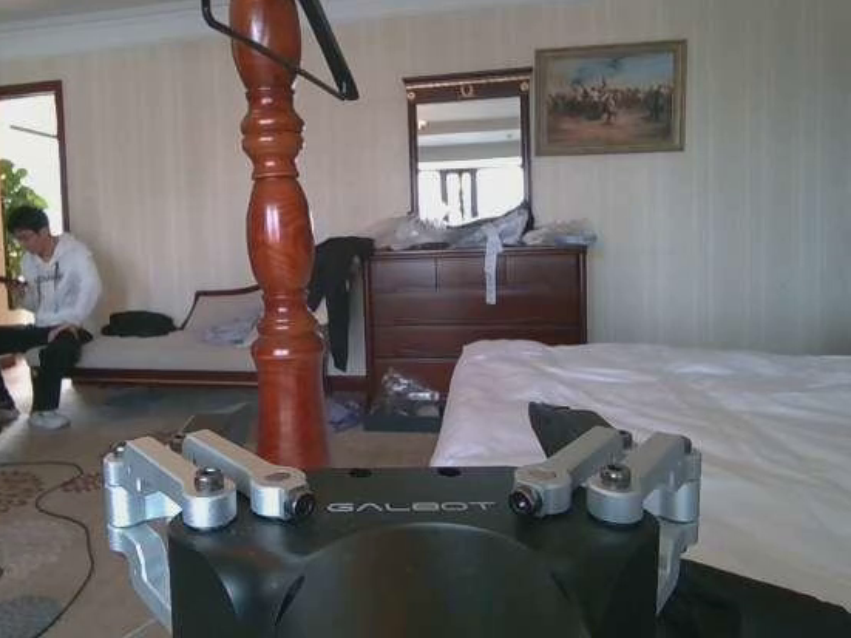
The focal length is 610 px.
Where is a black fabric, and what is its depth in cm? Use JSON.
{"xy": [128, 322], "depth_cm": 390.1}
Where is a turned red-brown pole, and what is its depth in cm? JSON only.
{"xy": [286, 351], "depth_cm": 71.4}
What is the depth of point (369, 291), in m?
3.37
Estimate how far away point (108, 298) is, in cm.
419.1
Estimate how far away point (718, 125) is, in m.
3.38
